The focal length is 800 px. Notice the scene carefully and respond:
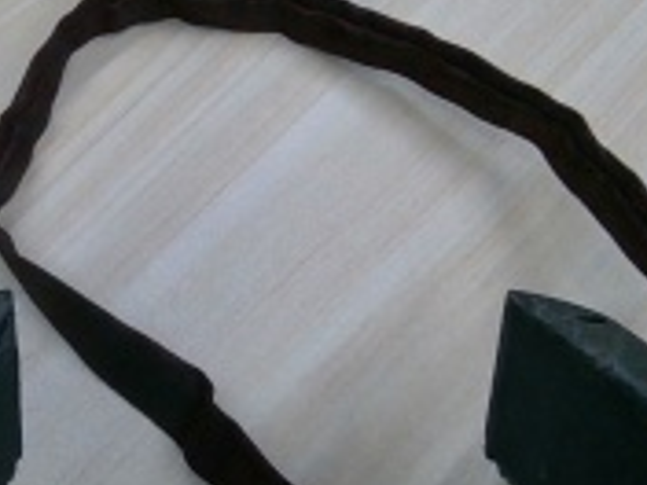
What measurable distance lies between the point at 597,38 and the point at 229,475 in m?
0.14

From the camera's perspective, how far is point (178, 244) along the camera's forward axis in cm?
17.1

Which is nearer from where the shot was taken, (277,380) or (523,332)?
(523,332)

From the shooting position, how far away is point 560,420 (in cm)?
9.1

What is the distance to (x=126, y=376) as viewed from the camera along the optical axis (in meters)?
0.15

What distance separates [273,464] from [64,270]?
0.200 ft

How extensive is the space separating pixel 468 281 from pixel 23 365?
94mm

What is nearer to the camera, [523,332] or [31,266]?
[523,332]

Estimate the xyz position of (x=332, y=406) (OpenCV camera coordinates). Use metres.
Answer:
(0.001, 0.032, 0.157)

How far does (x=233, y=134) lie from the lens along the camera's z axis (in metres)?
0.19

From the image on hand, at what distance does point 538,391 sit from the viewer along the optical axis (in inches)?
3.74

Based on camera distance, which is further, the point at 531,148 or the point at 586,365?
the point at 531,148

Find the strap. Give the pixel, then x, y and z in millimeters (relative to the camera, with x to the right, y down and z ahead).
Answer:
(365, 31), at (9, -50, 198)

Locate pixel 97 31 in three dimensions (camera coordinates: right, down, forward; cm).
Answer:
(-5.7, -5.3, 19.7)

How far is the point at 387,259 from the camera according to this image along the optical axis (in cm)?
17.4

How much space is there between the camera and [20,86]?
185 millimetres

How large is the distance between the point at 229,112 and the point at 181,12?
0.03 m

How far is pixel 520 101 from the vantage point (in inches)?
7.49
